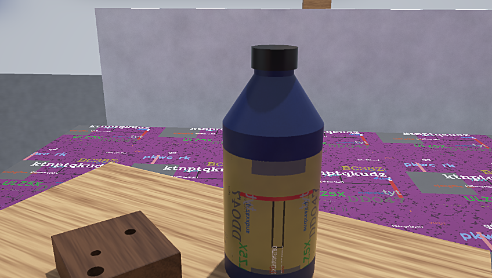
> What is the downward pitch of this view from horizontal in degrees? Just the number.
18
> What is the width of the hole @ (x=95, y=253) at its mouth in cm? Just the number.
0.7
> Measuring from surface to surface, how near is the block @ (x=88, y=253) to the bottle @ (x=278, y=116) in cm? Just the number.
3.3
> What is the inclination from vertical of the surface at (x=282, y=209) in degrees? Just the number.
0
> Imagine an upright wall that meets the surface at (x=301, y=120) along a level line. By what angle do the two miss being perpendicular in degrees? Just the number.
57
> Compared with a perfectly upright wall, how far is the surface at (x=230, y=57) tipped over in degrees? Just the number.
0
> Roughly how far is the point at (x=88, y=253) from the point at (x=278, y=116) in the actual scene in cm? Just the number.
15.8
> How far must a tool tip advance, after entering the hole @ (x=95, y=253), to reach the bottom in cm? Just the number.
0.3
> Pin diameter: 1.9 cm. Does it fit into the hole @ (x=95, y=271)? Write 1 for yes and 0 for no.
0
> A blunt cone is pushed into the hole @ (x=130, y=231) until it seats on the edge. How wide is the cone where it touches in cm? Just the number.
0.8
